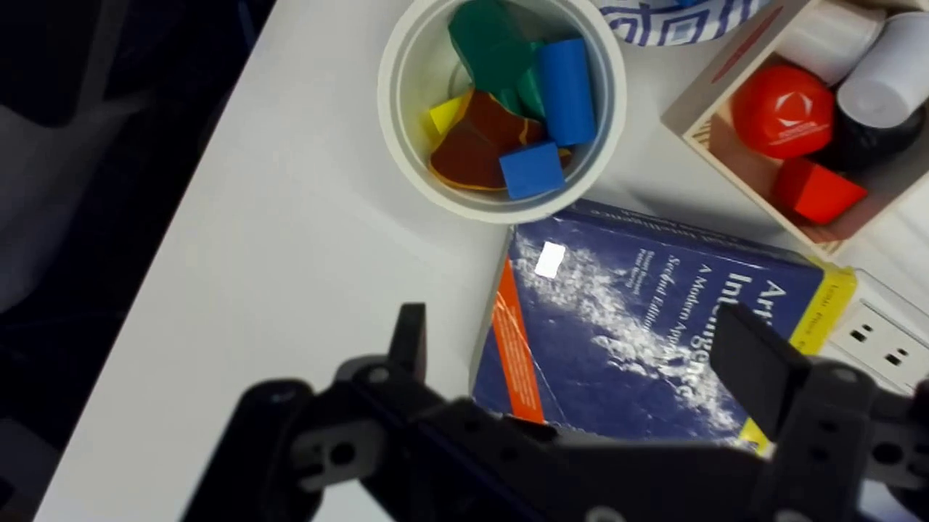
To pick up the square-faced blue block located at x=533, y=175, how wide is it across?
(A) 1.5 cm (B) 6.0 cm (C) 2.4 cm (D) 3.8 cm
(D)
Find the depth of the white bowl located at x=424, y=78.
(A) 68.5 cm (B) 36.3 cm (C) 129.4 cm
(B)
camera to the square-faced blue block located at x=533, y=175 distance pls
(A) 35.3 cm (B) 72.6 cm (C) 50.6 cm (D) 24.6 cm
(A)
